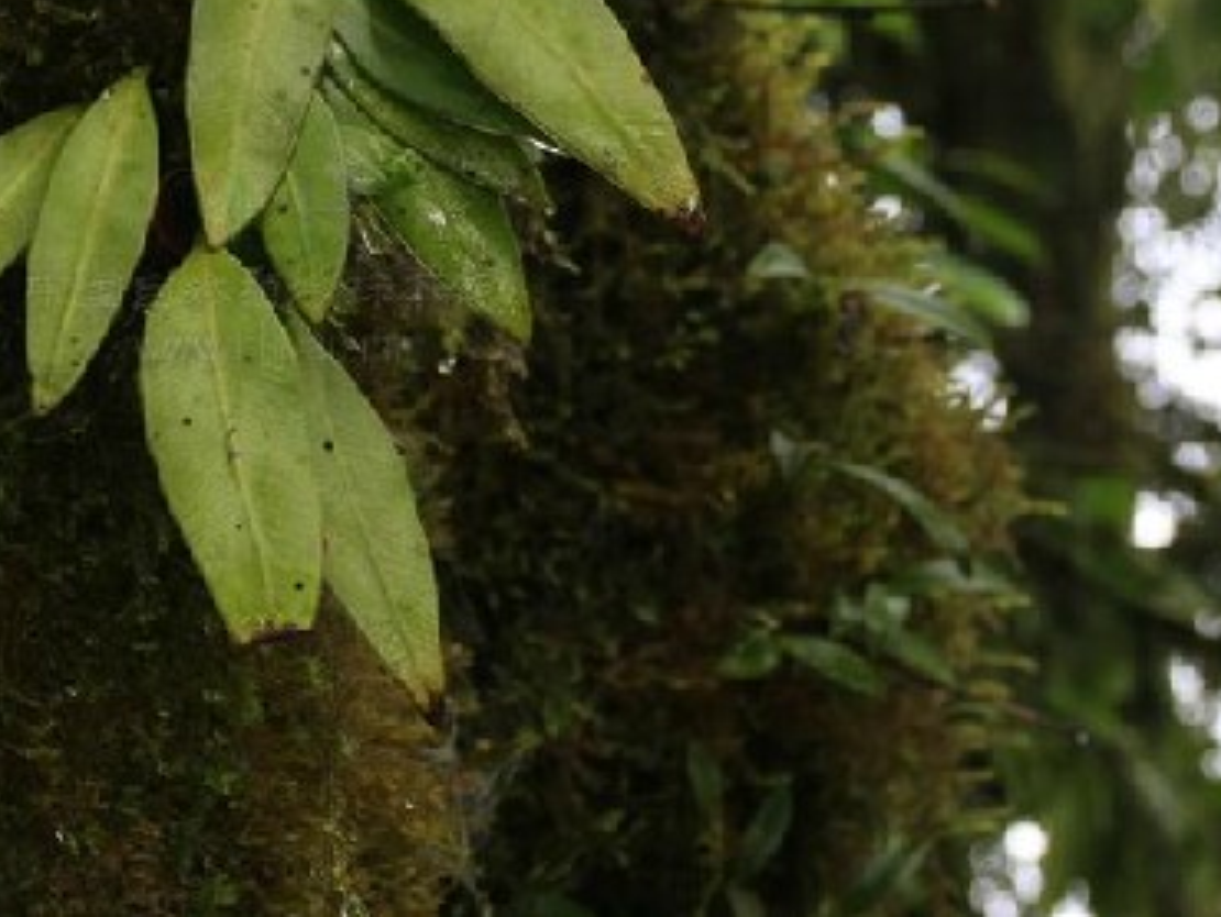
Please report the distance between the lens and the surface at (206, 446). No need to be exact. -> roughly 33 in
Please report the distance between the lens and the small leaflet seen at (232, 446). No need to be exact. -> roughly 33 in
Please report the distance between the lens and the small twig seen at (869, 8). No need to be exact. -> roughly 45 in
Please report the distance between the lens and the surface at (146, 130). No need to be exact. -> roughly 34 in
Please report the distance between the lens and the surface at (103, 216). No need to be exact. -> roughly 33 in
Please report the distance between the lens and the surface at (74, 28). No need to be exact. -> roughly 35 in
